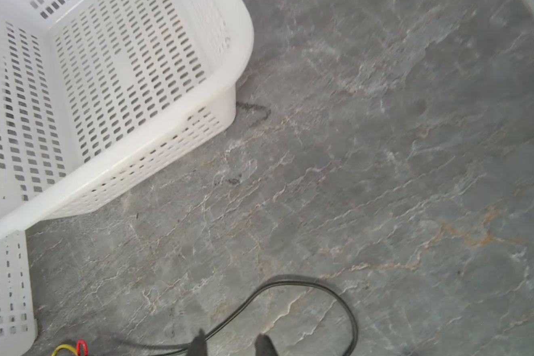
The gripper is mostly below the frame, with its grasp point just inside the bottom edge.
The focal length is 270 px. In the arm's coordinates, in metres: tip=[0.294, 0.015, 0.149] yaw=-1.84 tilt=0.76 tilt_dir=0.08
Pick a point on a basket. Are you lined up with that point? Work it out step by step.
Basket: at (93, 60)
Spot straight below the gripper: (227, 351)
Gap right in the picture ≈ -0.220 m
Gap up in the picture ≈ 0.264 m
Picture right, in the arm's axes = (cos(yaw), sin(yaw)) = (cos(-1.84), sin(-1.84)) = (-0.266, -0.964)
Picture up, in the arm's axes = (-sin(yaw), cos(yaw)) = (0.964, -0.266)
Move = gap right * picture right + gap up * picture up = -0.220 * (-0.266, -0.964) + 0.264 * (0.964, -0.266) = (0.313, 0.142) m
Target = tip + move = (0.294, 0.015) + (0.313, 0.142) = (0.607, 0.157) m
Length of the move = sqrt(0.313^2 + 0.142^2) = 0.344 m
Lined up (within 0.02 m)? 0.344 >= 0.02, so no
